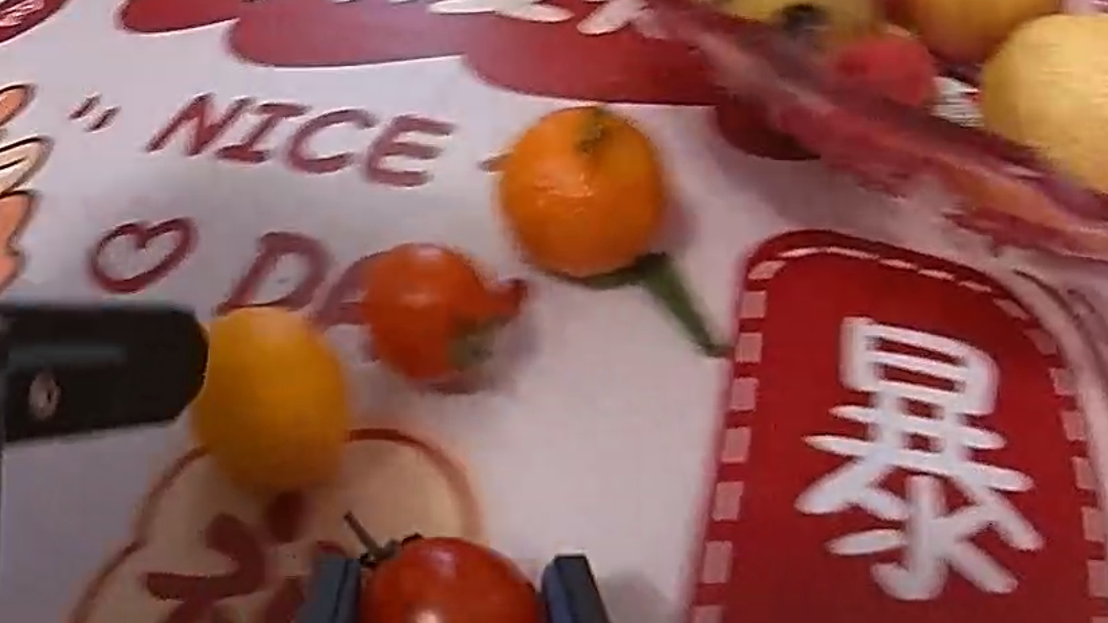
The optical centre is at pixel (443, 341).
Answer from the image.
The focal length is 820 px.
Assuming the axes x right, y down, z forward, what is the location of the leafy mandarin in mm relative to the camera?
(28, -35, 167)
